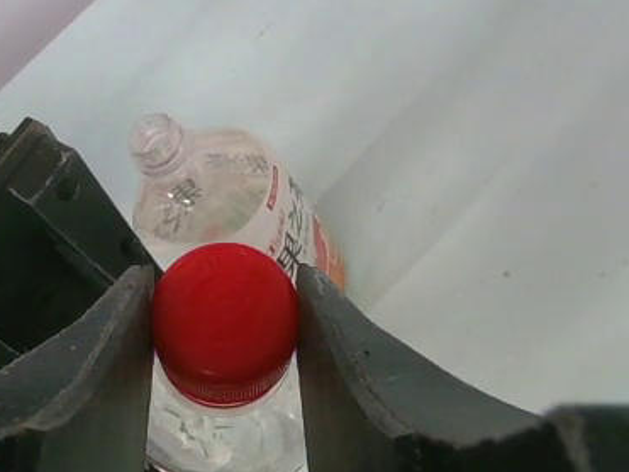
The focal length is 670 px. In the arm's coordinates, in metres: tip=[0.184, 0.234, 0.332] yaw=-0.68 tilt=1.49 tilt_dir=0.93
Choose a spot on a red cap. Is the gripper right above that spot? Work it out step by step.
Red cap: at (224, 311)
Where the gripper would land: (224, 281)
Error right in the picture ≈ 0.005 m
Error up in the picture ≈ -0.013 m
Picture right, in the arm's axes = (cos(yaw), sin(yaw)) = (cos(-0.68), sin(-0.68)) = (0.778, -0.629)
Picture up, in the arm's axes = (-sin(yaw), cos(yaw)) = (0.629, 0.778)
Move = error right × picture right + error up × picture up = 0.005 × (0.778, -0.629) + (-0.013) × (0.629, 0.778) = (-0.004, -0.013) m
Goal = tip + move = (0.184, 0.234) + (-0.004, -0.013) = (0.180, 0.221) m
Length of the move = √((-0.004)² + (-0.013)²) = 0.014 m
Lined up (within 0.02 m)? 0.014 < 0.02, so yes
